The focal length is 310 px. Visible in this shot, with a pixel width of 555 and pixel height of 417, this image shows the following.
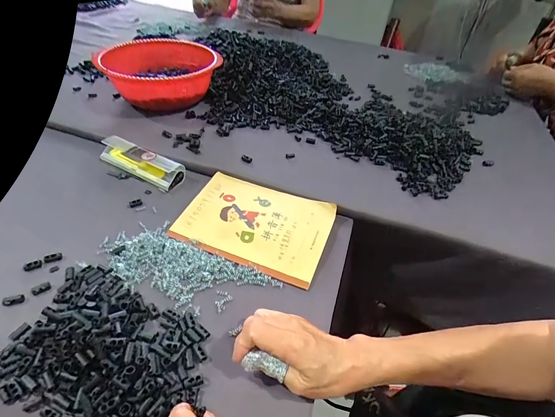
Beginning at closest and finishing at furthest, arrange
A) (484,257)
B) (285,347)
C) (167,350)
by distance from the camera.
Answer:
(285,347) < (167,350) < (484,257)

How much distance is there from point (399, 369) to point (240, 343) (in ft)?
0.501

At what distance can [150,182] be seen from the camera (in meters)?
0.503

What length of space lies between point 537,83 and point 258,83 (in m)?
0.735

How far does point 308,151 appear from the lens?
0.573m

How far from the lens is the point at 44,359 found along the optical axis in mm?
303

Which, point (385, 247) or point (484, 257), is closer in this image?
point (484, 257)

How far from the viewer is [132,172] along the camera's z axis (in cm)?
51.5

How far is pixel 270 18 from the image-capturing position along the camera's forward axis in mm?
1145

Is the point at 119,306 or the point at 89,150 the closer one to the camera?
the point at 119,306

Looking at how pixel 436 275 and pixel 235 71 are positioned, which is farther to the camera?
pixel 235 71

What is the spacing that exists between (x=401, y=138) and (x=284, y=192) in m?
0.262

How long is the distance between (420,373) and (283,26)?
3.949ft

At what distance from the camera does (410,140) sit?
566 mm

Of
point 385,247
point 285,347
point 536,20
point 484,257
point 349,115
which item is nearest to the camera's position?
point 285,347

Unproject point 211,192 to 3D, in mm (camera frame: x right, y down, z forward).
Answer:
(-104, -25, 482)

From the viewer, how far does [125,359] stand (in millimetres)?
298

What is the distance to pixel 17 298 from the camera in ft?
1.140

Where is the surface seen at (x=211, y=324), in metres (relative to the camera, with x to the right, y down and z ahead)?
(-0.074, 0.129, 0.342)

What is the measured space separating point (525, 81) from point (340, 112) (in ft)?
1.860

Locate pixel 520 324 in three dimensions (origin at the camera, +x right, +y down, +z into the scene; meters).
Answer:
(0.256, 0.122, 0.322)

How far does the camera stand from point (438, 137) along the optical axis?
0.581 m

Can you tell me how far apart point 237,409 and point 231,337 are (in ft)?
0.226
